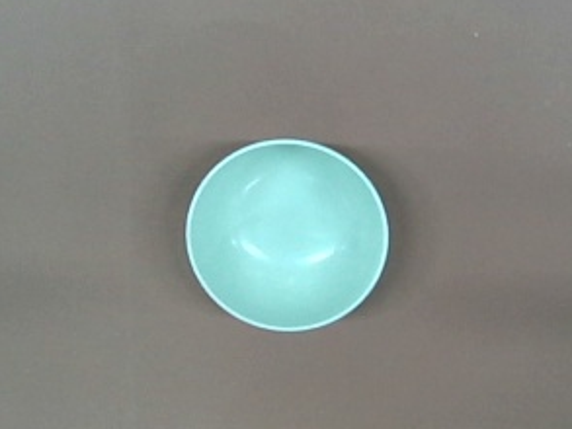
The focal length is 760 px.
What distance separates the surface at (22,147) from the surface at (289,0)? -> 8.6 inches
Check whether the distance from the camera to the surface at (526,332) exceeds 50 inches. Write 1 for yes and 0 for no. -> 0
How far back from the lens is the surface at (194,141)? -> 21.7 inches
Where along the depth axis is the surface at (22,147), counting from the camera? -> 22.1 inches
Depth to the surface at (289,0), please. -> 20.4 inches
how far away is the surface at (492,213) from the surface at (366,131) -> 4.4 inches
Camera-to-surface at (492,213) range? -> 21.7 inches
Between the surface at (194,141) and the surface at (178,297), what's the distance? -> 4.8 inches
